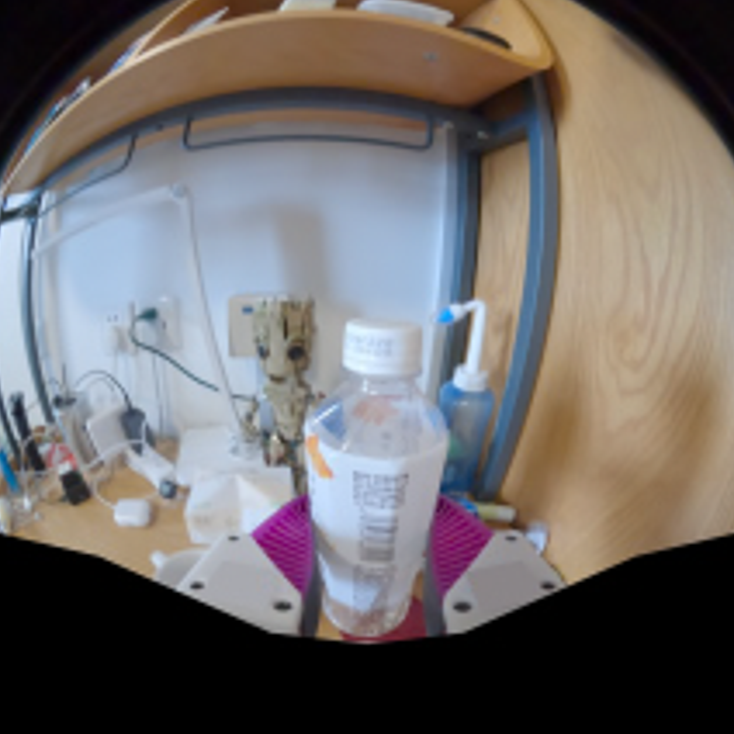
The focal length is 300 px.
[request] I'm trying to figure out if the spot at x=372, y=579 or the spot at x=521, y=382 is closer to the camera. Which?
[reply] spot at x=372, y=579
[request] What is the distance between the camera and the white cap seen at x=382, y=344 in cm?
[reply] 9.2
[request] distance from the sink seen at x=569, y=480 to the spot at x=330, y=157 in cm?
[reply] No sink in view
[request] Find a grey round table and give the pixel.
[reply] Not in view
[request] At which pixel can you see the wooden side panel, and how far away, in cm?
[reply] x=621, y=296, 17.8 cm
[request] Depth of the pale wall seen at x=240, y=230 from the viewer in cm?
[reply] 37.3
